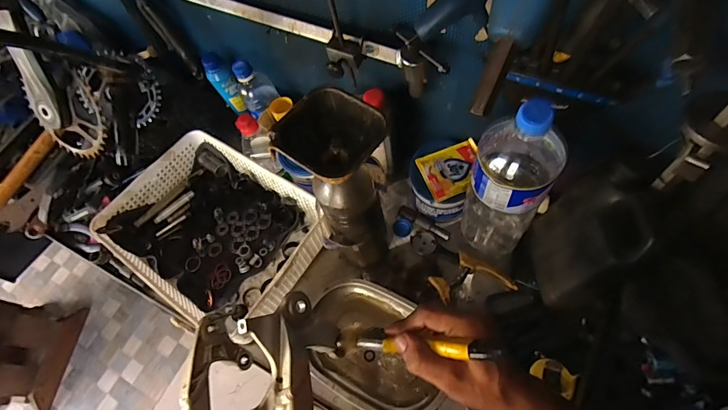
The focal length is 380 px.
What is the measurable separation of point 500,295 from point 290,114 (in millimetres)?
406

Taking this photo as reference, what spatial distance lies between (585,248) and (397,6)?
361 millimetres

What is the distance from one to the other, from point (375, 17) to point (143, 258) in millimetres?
535

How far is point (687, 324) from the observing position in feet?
1.237

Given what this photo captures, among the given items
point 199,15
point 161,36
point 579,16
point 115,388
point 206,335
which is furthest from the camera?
point 115,388

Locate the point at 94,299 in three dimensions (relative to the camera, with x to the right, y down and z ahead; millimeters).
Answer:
(-1091, 384, 1537)

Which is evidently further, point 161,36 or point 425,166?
point 161,36

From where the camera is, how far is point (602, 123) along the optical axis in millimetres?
446

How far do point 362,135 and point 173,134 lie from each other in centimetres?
52.1

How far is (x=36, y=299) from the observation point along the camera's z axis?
1608mm

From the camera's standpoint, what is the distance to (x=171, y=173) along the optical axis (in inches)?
27.20

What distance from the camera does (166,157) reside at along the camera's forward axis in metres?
0.677

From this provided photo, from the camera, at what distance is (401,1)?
43.3cm

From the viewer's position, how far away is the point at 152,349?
1.436 m

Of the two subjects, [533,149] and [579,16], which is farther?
[533,149]

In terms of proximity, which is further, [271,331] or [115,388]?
[115,388]

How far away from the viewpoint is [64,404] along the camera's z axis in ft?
4.597

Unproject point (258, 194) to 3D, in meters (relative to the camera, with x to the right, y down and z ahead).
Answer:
(-0.191, -0.020, 0.683)

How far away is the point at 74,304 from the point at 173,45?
4.601ft

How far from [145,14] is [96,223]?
1.210ft

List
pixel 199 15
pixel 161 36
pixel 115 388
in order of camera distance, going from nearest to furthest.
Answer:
pixel 199 15, pixel 161 36, pixel 115 388

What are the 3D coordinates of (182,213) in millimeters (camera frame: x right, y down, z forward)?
(-331, 16, 690)

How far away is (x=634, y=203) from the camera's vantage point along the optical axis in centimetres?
41.1
